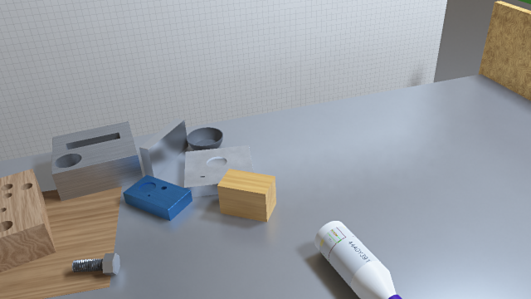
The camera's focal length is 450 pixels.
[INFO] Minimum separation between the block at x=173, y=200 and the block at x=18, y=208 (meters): 0.138
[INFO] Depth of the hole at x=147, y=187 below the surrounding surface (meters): 0.004
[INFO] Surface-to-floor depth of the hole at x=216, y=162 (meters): 0.005
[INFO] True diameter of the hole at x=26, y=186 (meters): 0.021
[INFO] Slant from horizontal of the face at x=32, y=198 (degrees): 0
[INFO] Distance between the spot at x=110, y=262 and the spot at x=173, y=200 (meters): 0.171
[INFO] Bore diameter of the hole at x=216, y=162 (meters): 0.043
